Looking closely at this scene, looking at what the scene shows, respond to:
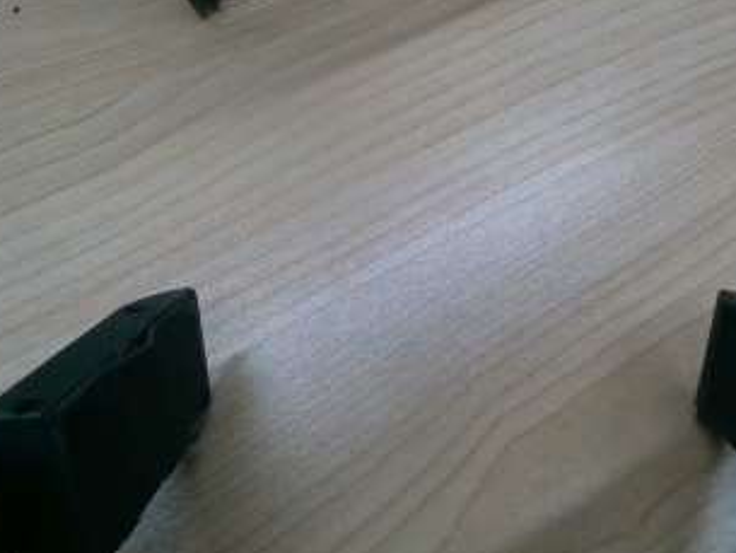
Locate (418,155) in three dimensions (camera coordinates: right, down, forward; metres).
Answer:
(0.012, -0.029, 0.124)

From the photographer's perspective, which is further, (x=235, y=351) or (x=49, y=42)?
(x=49, y=42)

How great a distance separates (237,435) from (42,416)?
44mm

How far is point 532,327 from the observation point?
0.103m

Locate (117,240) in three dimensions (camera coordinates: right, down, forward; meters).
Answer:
(-0.055, -0.008, 0.118)

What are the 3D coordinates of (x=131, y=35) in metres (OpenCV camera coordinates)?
(-0.065, -0.066, 0.148)

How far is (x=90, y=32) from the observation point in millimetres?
149

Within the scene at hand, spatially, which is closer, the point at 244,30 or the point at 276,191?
the point at 276,191

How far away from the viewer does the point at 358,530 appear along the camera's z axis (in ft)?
0.289

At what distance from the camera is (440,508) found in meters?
0.089

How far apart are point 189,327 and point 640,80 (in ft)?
0.409

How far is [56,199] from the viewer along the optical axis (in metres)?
0.123

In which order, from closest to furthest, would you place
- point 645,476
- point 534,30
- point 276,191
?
1. point 645,476
2. point 276,191
3. point 534,30

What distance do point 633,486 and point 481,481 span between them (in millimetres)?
27

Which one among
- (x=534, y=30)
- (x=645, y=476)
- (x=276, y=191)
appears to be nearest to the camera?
(x=645, y=476)

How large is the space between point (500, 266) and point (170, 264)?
7.0cm

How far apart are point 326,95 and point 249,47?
28 millimetres

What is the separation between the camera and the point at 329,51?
0.141 meters

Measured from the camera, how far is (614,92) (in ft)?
0.427

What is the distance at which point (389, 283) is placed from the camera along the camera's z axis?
0.358 feet

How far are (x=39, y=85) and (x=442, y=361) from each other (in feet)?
0.413

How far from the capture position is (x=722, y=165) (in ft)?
0.389

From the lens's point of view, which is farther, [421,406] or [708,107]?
[708,107]
